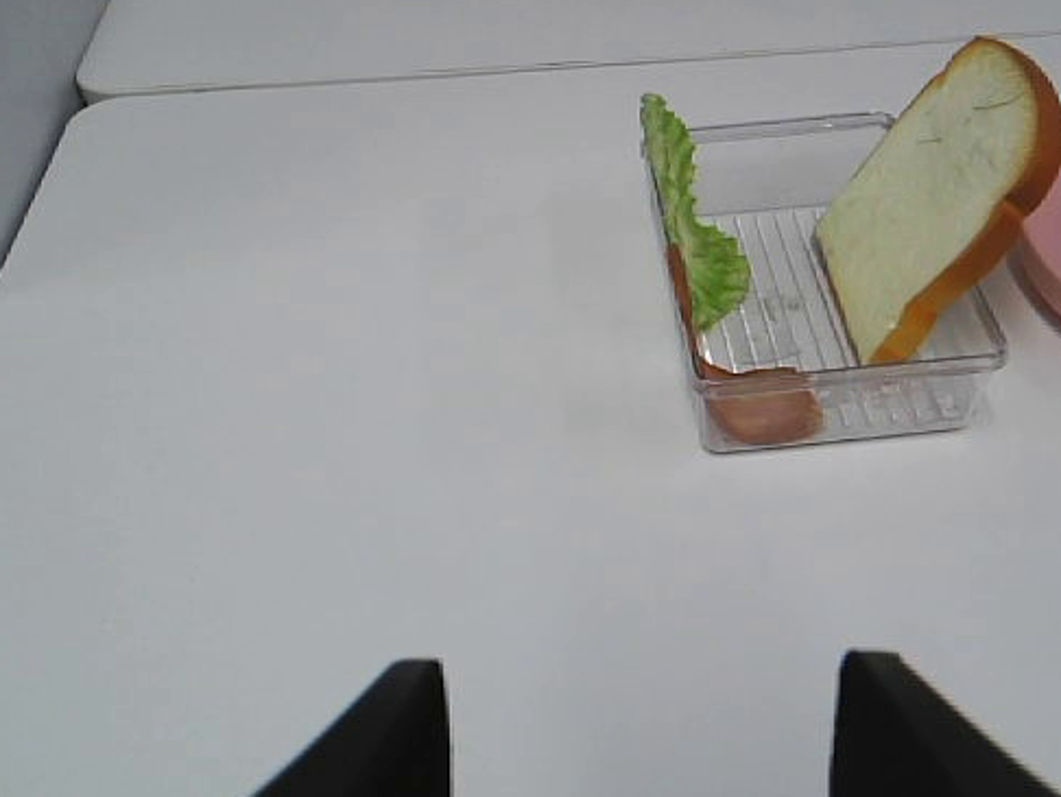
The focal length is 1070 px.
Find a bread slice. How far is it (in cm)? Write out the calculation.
Position in the image: (928, 212)
Endpoints: (846, 315), (1042, 75)
Span in the image = sqrt((1042 - 846)**2 + (315 - 75)**2) = 310 px
Real span ~ 13.3 cm
Depth = focal length * real span / span in the image = 1070 * 13.3 / 310 = 45.9 cm
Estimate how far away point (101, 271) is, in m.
0.574
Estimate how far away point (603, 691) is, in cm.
40.4
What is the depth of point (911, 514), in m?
0.457
